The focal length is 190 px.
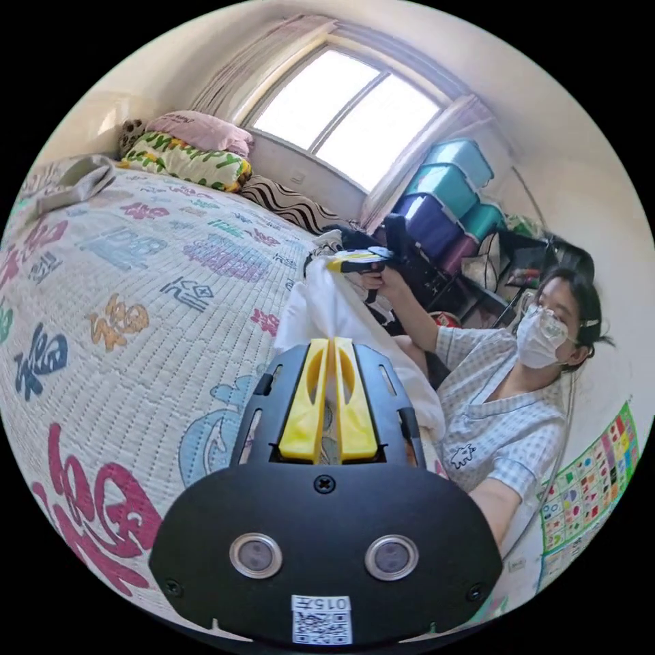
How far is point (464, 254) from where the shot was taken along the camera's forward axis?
1.249 metres

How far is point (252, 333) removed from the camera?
269 millimetres

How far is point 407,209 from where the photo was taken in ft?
4.350

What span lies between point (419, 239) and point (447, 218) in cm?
30.6

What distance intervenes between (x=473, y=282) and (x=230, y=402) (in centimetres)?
156.7

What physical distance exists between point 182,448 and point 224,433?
0.043 metres

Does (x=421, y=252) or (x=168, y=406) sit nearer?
(x=168, y=406)

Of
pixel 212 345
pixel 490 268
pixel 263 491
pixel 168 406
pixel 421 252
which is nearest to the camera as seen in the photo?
pixel 263 491

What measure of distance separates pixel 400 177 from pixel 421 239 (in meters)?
0.725

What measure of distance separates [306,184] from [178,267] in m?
1.843

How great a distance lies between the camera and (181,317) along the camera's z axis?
0.202 metres

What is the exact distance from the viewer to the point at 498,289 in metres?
0.986

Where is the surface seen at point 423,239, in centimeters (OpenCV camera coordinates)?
(72.3, -73.2, 129.2)

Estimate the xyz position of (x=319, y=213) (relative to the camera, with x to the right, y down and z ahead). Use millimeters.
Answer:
(-96, -1002, 1413)

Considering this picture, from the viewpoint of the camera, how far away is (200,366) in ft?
0.591

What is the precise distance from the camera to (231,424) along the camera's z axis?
0.162 metres

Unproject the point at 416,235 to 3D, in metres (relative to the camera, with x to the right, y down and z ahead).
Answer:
(0.661, -0.759, 1.278)

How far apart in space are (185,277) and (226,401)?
8.76 inches

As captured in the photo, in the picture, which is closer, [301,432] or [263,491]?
[263,491]

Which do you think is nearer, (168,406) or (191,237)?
(168,406)

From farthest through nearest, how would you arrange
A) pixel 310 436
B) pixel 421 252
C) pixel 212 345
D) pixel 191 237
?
pixel 421 252 > pixel 191 237 > pixel 212 345 > pixel 310 436

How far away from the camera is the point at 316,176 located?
149.8 cm

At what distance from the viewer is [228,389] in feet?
0.608
